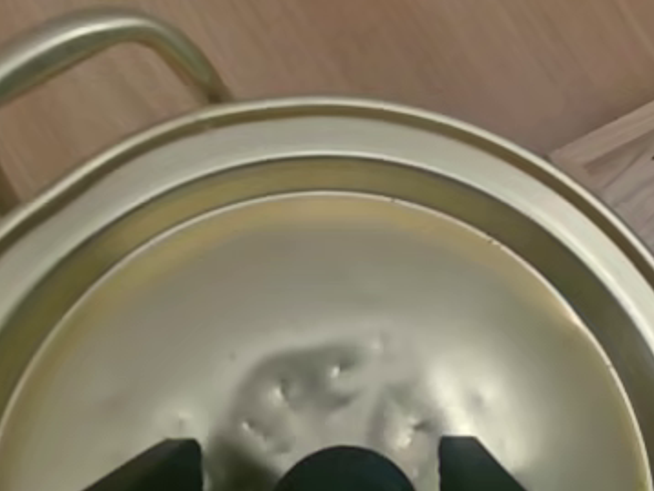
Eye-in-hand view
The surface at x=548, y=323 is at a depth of 5.8 inches.
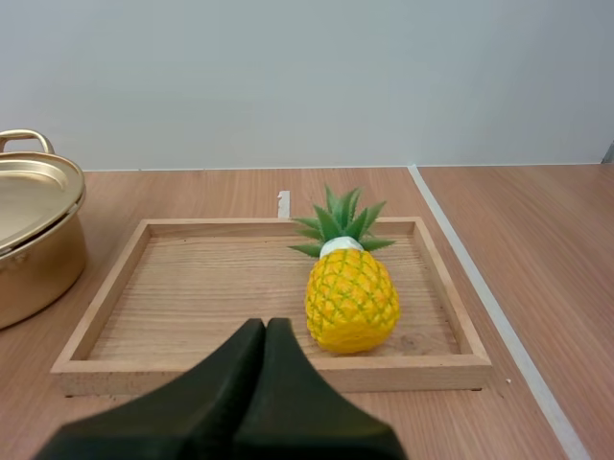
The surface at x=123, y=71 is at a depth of 15.8 inches.
